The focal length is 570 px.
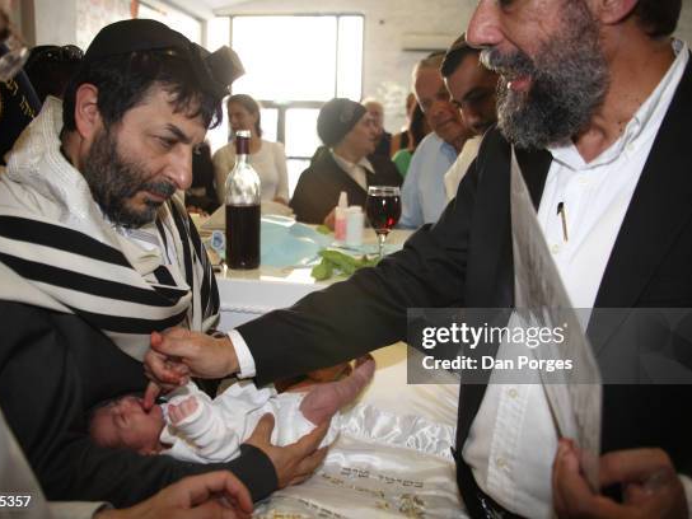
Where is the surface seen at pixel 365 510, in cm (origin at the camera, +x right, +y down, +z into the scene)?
(5, 63, 142)

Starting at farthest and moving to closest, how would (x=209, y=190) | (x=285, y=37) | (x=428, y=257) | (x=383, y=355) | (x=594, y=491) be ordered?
(x=285, y=37) → (x=209, y=190) → (x=383, y=355) → (x=428, y=257) → (x=594, y=491)

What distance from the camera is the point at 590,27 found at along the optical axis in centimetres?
135

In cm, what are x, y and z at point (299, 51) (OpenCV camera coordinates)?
(-96, -428, 1169)

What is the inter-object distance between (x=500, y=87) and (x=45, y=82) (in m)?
1.84

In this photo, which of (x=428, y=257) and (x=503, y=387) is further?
(x=428, y=257)

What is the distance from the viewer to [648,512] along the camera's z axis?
94 centimetres

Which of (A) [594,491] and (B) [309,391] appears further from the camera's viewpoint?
(B) [309,391]

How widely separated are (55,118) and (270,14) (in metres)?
11.1

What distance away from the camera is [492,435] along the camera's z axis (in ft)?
4.49

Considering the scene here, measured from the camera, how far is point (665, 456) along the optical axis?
101 cm

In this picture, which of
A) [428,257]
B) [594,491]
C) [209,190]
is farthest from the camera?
[209,190]

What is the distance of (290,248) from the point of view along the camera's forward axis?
8.18 feet

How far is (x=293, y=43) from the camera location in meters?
11.7

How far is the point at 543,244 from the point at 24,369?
1078 mm

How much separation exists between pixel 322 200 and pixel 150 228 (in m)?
2.73

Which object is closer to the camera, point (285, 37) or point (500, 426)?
point (500, 426)

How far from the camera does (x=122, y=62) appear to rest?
1.52 metres

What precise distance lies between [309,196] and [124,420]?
319 centimetres

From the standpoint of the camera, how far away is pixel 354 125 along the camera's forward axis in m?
4.55

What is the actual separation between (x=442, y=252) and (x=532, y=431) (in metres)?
0.55

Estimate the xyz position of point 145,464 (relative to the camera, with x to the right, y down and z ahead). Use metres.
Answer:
(-0.46, 0.48, 1.31)

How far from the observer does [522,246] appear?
43.0 inches
